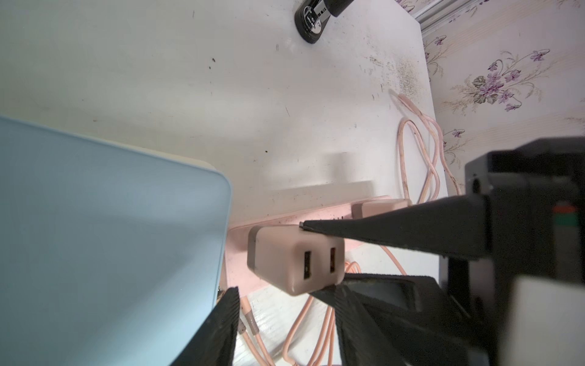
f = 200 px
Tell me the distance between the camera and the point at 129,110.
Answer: Around 13.0 centimeters.
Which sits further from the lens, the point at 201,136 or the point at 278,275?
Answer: Probably the point at 201,136.
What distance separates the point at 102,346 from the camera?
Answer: 8.9 centimeters, roughly.
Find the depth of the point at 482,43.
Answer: Depth: 48.9 centimeters.
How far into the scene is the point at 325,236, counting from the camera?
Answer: Its depth is about 10.8 centimeters.
